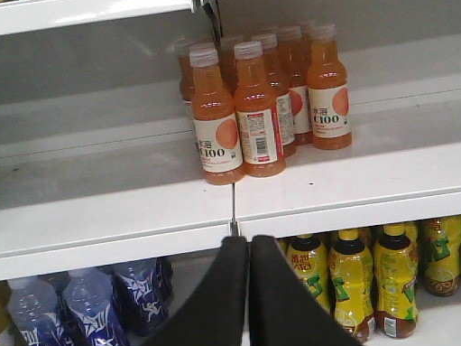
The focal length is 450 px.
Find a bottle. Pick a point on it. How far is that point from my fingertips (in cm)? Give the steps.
Where the fingertips would meet: at (248, 268), depth ≈ 12.0 cm
Bottle: at (254, 98), depth ≈ 63.5 cm
Forward = object depth − fingertip depth = 63.5 − 12.0 = 51.5 cm
Right of the fingertips ≈ 1.0 cm
Down from the fingertips ≈ -11.4 cm
Distance = √(forward² + right² + down²) = √(51.5² + 1.0² + (-11.4)²) = 52.8 cm
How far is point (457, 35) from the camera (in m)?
0.83
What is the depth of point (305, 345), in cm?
6.9
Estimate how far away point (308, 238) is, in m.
0.70
